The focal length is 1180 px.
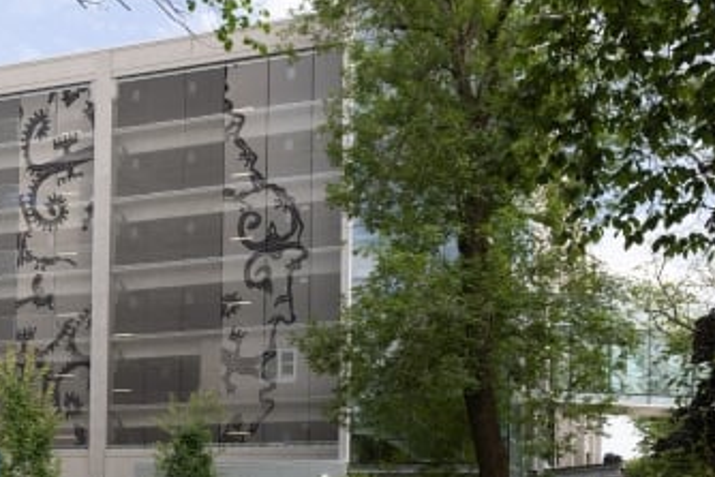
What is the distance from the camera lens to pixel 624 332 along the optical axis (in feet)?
78.1

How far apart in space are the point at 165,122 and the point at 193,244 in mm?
6107

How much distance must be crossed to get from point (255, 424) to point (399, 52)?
30.2 meters

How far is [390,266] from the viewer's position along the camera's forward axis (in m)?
23.8

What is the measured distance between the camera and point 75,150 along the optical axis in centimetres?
5749

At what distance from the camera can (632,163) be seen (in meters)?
10.2

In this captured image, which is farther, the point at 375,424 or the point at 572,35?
the point at 375,424

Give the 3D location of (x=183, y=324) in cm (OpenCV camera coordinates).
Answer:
(-796, 392, 5353)

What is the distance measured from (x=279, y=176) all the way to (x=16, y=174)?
15.1 m

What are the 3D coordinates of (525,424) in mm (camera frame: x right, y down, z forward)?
(3839, 4268, 26793)

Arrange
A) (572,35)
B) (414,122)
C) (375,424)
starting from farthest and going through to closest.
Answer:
(375,424)
(414,122)
(572,35)

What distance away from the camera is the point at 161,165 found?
55707 mm

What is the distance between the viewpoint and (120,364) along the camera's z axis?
54.6 m

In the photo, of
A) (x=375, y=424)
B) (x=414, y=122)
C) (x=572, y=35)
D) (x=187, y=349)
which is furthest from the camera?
(x=187, y=349)

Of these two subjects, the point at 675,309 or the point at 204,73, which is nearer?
the point at 675,309

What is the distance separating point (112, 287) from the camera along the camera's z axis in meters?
55.2

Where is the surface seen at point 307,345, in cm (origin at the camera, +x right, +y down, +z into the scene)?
(-111, 235, 2571)

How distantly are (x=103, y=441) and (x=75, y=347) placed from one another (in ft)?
15.9

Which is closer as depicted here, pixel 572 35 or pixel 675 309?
pixel 572 35

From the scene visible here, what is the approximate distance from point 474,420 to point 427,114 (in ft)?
21.8

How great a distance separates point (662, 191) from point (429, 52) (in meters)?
14.0

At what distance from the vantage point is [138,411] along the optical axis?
5371cm

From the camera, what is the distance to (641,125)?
10.3m
